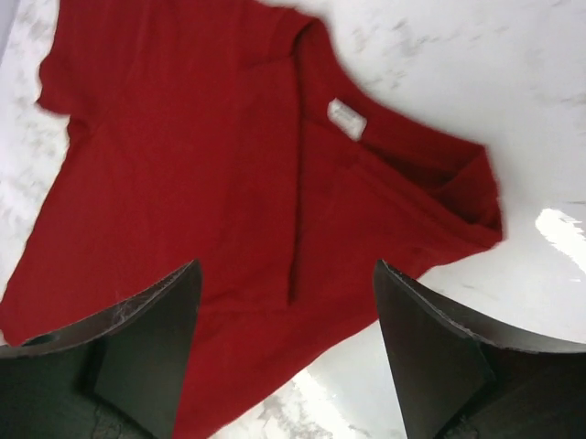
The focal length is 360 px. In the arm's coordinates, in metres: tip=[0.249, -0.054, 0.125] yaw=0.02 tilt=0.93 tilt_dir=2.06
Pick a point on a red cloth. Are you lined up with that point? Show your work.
Red cloth: pixel (208, 155)
Where the gripper would land if it went straight down: (368, 242)
Offset right in the picture ≈ -0.147 m
Offset up in the picture ≈ 0.067 m
Picture right, in the arm's axes = (cos(yaw), sin(yaw)) = (cos(0.02), sin(0.02)) = (1.000, 0.020)
Picture up, in the arm's axes = (-sin(yaw), cos(yaw)) = (-0.020, 1.000)
Move = offset right · picture right + offset up · picture up = -0.147 · (1.000, 0.020) + 0.067 · (-0.020, 1.000) = (-0.148, 0.064) m
New position = tip + move = (0.249, -0.054) + (-0.148, 0.064) = (0.101, 0.010) m
Length of the move = √((-0.148)² + 0.064²) = 0.161 m
Lined up (within 0.02 m)? 0.161 ≥ 0.02, so no
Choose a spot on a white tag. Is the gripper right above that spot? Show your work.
White tag: pixel (349, 121)
Where the gripper would land if it went straight down: (368, 242)
Offset right in the picture ≈ -0.017 m
Offset up in the picture ≈ 0.082 m
Picture right, in the arm's axes = (cos(yaw), sin(yaw)) = (cos(0.02), sin(0.02)) = (1.000, 0.020)
Picture up, in the arm's axes = (-sin(yaw), cos(yaw)) = (-0.020, 1.000)
Move = offset right · picture right + offset up · picture up = -0.017 · (1.000, 0.020) + 0.082 · (-0.020, 1.000) = (-0.019, 0.082) m
New position = tip + move = (0.249, -0.054) + (-0.019, 0.082) = (0.230, 0.028) m
Length of the move = √((-0.019)² + 0.082²) = 0.084 m
Lined up (within 0.02 m)? 0.084 ≥ 0.02, so no
